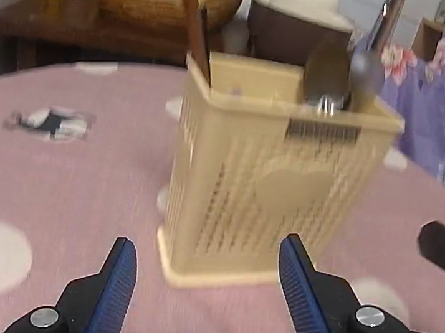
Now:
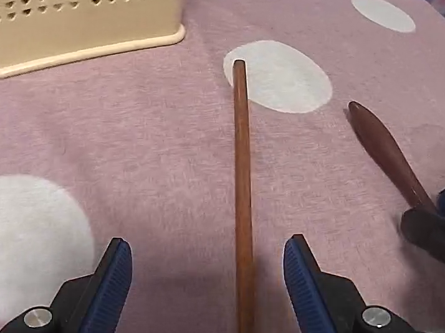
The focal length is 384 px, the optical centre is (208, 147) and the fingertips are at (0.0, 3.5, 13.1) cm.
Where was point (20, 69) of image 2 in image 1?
[198, 282]
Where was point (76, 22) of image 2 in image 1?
[251, 258]
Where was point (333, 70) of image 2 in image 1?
[410, 304]
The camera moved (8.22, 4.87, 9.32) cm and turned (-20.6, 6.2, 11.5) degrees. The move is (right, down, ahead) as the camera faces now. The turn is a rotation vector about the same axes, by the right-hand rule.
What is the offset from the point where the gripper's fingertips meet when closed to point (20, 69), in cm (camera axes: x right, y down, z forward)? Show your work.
Match in image 1: (198, 282)
Lens distortion: too large to triangulate
Estimated depth ≈ 20.4 cm
Right of the camera ≈ -11.1 cm
Down from the camera ≈ -4.6 cm
From the fingertips = (right, down, depth) − fingertips = (-11.1, -4.6, 20.4) − (0.0, 3.5, 13.1) = (-11.1, -8.1, 7.3) cm
If I closed now, would that point be between the fingertips? no
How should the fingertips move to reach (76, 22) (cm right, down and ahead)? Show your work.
Match in image 1: (251, 258)
Lens distortion: too large to triangulate
Estimated depth ≈ 20.2 cm
Right of the camera ≈ -7.5 cm
Down from the camera ≈ -7.2 cm
From the fingertips = (right, down, depth) − fingertips = (-7.5, -7.2, 20.2) − (0.0, 3.5, 13.1) = (-7.5, -10.7, 7.1) cm
If I closed now, would that point be between the fingertips? no
